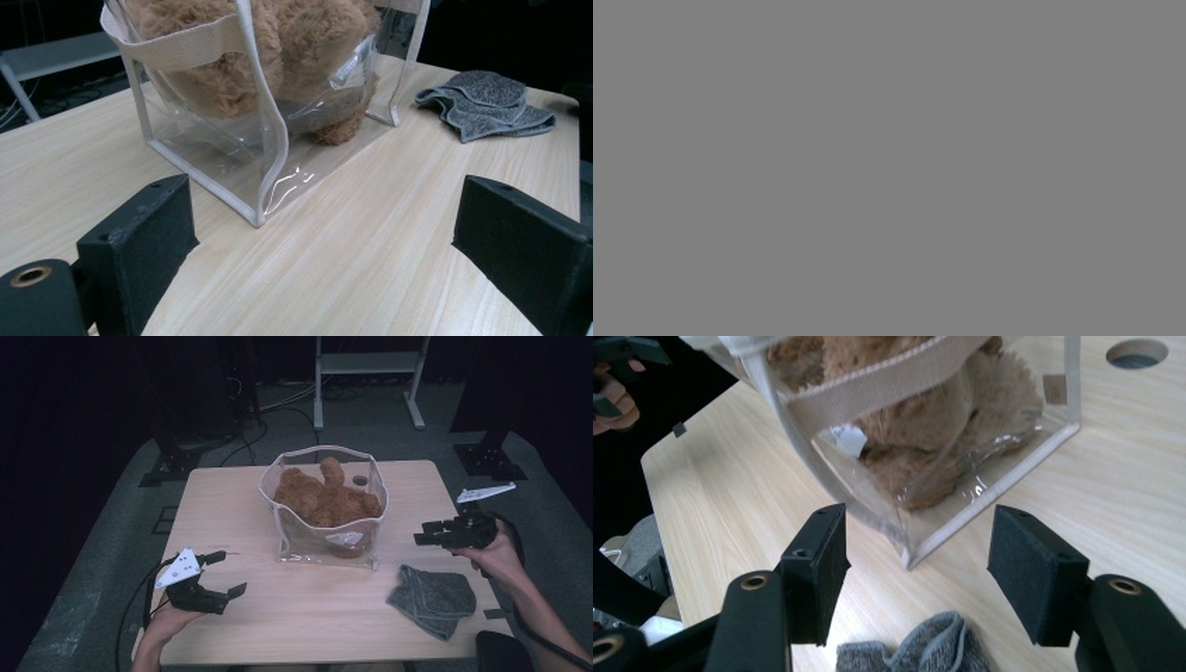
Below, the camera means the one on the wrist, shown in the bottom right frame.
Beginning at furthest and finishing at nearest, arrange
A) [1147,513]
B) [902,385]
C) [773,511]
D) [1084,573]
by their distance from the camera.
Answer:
[773,511] → [1147,513] → [902,385] → [1084,573]

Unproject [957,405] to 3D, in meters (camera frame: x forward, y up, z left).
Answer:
(0.189, 0.061, -0.042)

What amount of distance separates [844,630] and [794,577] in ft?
0.651

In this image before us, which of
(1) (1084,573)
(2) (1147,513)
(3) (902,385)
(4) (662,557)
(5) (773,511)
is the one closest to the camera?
(1) (1084,573)

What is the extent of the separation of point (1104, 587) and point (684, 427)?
0.672 m

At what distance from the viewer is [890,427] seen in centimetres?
18.4

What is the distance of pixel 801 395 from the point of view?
0.469 feet

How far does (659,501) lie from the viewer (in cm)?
44.8

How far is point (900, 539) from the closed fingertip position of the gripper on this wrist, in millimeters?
123

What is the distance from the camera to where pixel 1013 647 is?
0.202 meters

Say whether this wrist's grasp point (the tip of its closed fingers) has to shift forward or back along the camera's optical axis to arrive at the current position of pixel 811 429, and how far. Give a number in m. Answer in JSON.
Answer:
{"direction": "forward", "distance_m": 0.042}

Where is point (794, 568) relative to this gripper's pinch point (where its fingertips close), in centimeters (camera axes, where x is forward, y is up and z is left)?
(-4.3, -0.8, 3.1)

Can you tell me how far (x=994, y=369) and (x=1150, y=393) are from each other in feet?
0.570

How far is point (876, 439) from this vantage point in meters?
0.202

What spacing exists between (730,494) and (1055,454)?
1.254 feet

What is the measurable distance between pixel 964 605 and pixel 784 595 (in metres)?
0.191

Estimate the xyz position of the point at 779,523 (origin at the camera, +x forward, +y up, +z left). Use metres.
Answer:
(0.342, -0.021, 0.123)

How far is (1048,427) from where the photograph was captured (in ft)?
0.926

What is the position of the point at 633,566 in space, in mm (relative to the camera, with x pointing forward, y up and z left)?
(1483, -307, 1261)

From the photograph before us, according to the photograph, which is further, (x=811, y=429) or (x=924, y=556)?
(x=924, y=556)

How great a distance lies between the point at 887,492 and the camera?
0.239m

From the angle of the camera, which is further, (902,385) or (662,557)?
(662,557)

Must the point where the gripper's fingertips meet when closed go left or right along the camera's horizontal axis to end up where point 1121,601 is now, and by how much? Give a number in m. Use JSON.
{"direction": "right", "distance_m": 0.038}

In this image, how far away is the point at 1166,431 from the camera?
0.812ft

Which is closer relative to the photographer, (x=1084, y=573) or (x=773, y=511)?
(x=1084, y=573)

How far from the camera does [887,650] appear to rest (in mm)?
228
